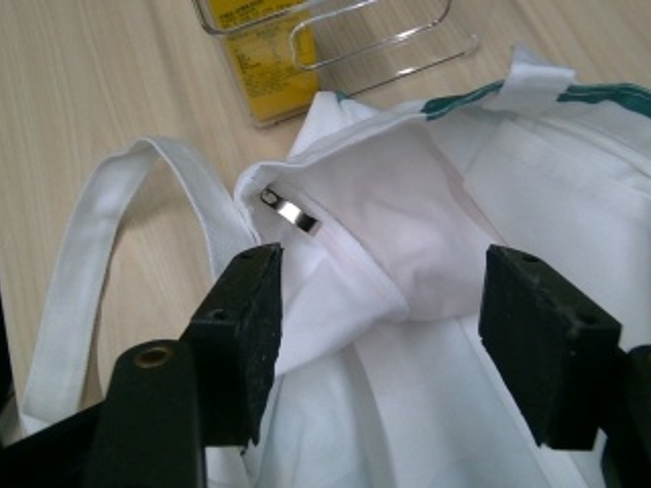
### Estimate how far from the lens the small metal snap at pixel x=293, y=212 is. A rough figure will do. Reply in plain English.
Depth: 21 centimeters.

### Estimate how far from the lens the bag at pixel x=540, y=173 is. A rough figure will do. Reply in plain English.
Depth: 19 centimeters.

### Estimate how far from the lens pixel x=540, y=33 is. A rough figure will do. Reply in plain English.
Depth: 27 centimeters.

